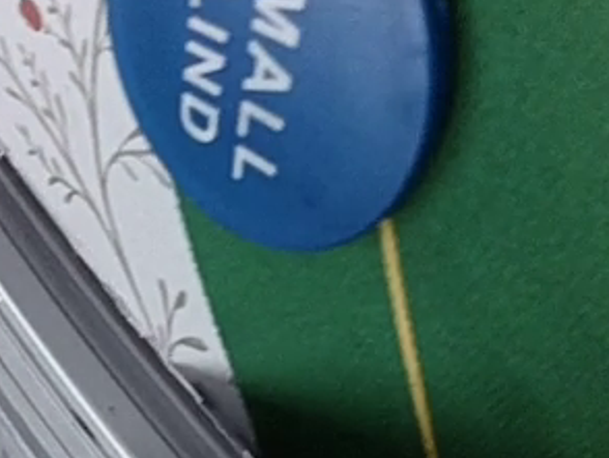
Next, the distance between the blue SMALL BLIND button at x=282, y=30 and the spot at x=222, y=278. [millimeters] Leave out the unit.

41

How far off is the blue SMALL BLIND button at x=282, y=30 from whoever took this picture, in millimeters? Leave out the unit.

69

the depth at the spot at x=50, y=448, in millimeters? Leave out the unit.

203

Which is farther out, the spot at x=222, y=278 or the spot at x=440, y=355?

spot at x=222, y=278

